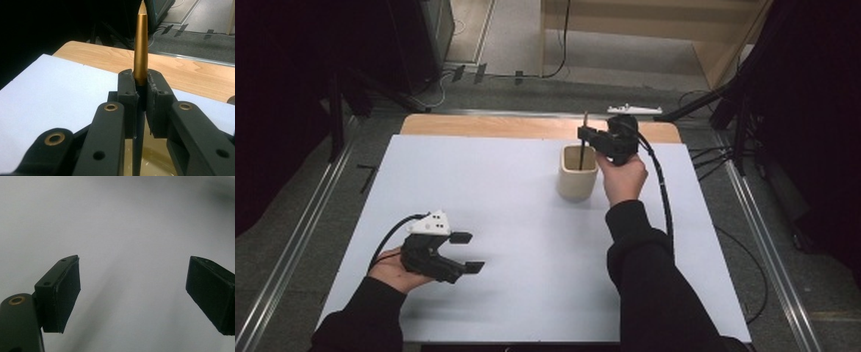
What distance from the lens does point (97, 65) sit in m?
0.440

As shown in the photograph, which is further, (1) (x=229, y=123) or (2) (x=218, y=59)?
(2) (x=218, y=59)

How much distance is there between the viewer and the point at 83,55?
0.494 metres

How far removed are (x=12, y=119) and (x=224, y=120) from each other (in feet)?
1.383

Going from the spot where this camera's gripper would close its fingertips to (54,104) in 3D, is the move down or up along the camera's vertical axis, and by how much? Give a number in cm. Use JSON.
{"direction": "down", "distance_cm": 3.0}

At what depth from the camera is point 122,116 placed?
0.226 ft

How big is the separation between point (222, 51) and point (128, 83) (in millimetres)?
1394

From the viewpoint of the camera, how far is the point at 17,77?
1.583ft

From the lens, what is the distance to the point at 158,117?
83 mm

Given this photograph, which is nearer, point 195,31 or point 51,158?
point 51,158

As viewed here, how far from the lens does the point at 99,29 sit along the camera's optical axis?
1.456 metres

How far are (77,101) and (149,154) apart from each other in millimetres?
191

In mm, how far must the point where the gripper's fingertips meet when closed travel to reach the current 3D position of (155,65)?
278

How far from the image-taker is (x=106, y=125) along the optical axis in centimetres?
6.3

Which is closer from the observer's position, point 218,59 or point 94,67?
point 94,67

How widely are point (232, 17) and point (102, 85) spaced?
1359mm

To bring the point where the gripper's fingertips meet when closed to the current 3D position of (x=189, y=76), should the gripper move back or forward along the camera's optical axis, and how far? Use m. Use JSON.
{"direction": "forward", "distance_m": 0.208}

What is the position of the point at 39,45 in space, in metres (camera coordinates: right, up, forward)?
(-0.458, 0.249, 0.961)

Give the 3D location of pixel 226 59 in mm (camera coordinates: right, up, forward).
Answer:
(812, 217, 1136)

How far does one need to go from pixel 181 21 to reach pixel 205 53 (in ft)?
1.853

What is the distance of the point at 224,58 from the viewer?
114.5cm

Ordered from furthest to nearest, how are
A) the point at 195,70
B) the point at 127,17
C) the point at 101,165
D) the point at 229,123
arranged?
the point at 127,17, the point at 195,70, the point at 229,123, the point at 101,165

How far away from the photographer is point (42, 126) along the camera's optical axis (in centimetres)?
33.2

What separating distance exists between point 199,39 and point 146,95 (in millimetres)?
1505

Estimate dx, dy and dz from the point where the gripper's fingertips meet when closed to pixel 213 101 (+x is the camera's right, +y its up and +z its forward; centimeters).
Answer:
(13.8, -1.5, 13.5)

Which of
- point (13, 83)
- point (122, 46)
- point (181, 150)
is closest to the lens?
point (181, 150)

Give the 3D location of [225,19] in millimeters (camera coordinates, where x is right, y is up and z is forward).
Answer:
(1005, 638, 1413)
